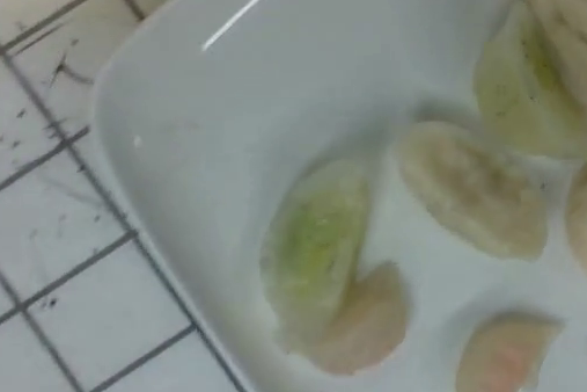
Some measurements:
Longest visible extent of one of the dumplings? Tell me briefly.
Maybe 5.8 centimetres.
What's the range from the camera to the dumplings? Answer in a sentence.
It's roughly 34.6 centimetres from the lens.
In the real world, how wide is one of the dumplings? Answer in a sentence.
I'd put it at 3.1 centimetres.
